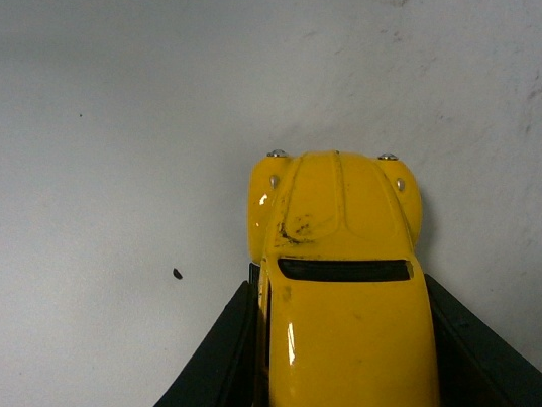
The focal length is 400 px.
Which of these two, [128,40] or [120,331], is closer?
[120,331]

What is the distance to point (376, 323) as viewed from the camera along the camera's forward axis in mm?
80

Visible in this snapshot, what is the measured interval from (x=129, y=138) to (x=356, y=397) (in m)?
0.103

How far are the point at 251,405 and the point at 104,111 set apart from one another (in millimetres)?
104

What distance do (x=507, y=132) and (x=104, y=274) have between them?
0.136m

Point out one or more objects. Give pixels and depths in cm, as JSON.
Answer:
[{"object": "yellow beetle toy", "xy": [340, 298], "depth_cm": 8.3}]

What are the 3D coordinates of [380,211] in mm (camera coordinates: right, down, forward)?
(27, 2, 98)

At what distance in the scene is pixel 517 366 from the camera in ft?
0.219

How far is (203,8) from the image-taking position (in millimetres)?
146

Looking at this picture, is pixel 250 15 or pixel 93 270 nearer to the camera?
pixel 93 270

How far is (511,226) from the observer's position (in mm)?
122

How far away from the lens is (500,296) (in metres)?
0.117

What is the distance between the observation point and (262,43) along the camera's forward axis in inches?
5.57

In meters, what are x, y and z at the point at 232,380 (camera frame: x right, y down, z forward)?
(-0.007, 0.032, 0.072)

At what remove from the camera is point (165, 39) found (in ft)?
0.469

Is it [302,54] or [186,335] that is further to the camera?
[302,54]

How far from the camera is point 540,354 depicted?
0.112 metres

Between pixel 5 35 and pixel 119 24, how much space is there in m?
0.042
